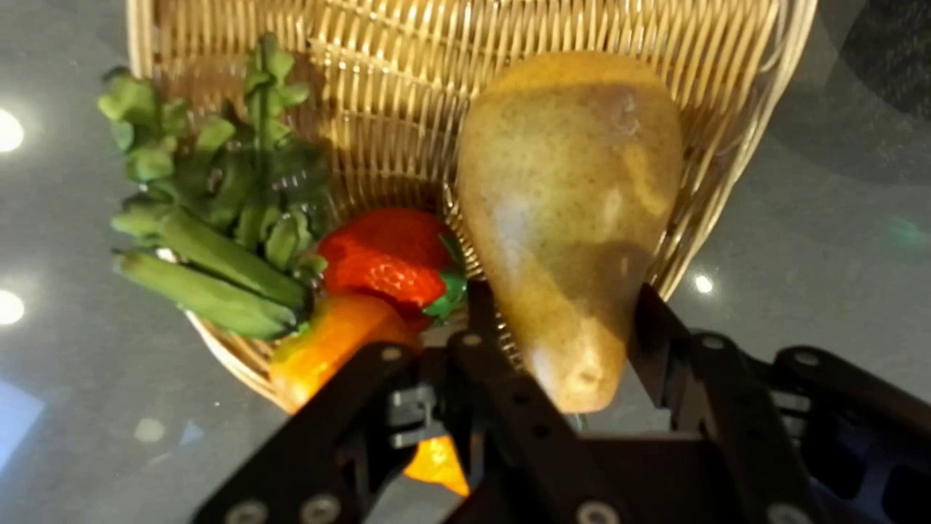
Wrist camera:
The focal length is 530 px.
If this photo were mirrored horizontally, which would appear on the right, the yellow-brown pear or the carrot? the carrot
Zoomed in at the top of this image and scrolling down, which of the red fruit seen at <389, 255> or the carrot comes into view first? the red fruit
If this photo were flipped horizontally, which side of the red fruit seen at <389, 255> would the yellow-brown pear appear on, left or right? left
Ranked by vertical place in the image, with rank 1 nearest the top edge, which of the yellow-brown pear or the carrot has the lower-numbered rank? the yellow-brown pear
